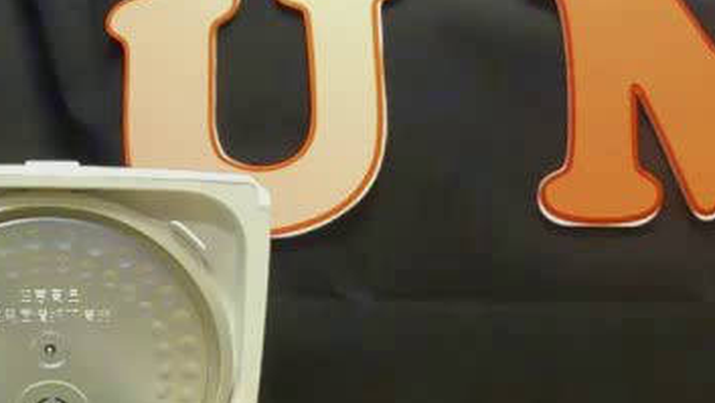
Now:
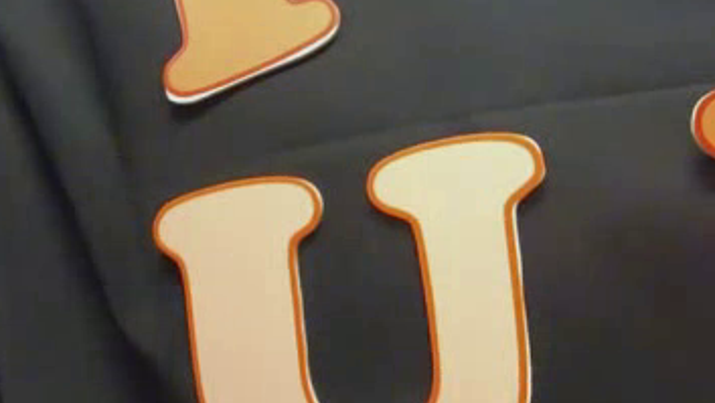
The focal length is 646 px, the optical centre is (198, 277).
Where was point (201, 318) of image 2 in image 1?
[134, 80]
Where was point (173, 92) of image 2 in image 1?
out of view
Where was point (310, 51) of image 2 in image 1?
out of view
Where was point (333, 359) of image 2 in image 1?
[233, 109]
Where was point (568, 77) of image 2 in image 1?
out of view
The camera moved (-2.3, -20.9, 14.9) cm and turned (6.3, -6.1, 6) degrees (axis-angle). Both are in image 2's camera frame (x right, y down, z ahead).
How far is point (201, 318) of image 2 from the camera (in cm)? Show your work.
Match in image 1: (134, 80)
Lens distortion: too large to triangulate
Estimated depth ≈ 62.3 cm
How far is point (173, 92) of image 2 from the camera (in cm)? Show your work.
Match in image 1: out of view, so can't triangulate
Estimated depth ≈ 67.4 cm
